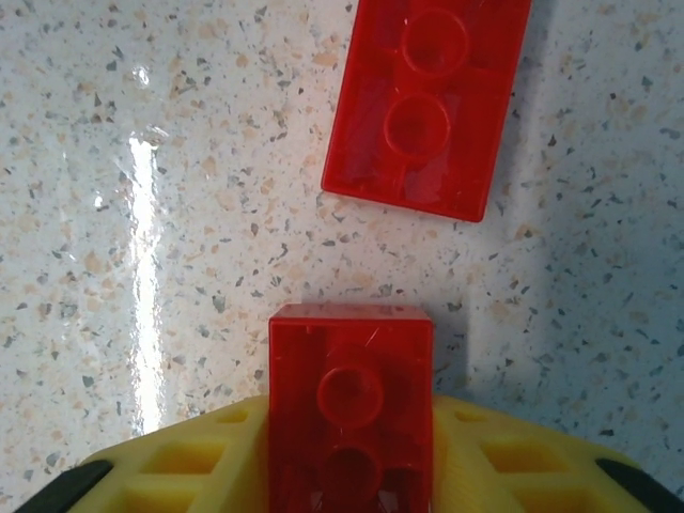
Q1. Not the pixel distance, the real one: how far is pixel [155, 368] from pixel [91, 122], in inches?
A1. about 2.5 inches

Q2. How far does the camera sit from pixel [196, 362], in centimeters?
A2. about 10.6 centimeters

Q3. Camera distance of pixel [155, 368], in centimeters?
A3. about 10.6 centimeters

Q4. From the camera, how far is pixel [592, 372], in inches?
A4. about 4.2 inches

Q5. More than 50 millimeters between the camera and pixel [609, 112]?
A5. yes

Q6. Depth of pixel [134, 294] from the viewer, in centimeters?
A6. about 10.4 centimeters

